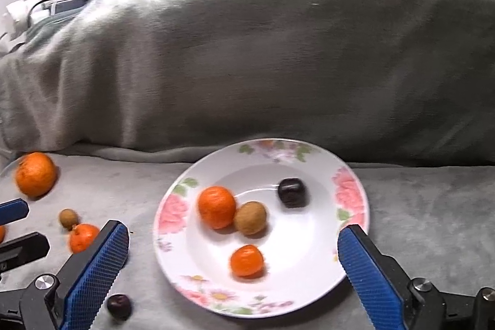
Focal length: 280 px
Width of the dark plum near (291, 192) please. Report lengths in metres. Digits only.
0.026
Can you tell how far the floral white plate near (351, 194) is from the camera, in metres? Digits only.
0.212
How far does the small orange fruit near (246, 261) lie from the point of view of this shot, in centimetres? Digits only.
19.5
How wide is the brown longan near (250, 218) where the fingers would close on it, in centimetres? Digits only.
2.8
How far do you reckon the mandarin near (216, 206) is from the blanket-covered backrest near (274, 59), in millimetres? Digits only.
135
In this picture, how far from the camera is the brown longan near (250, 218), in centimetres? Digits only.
22.1
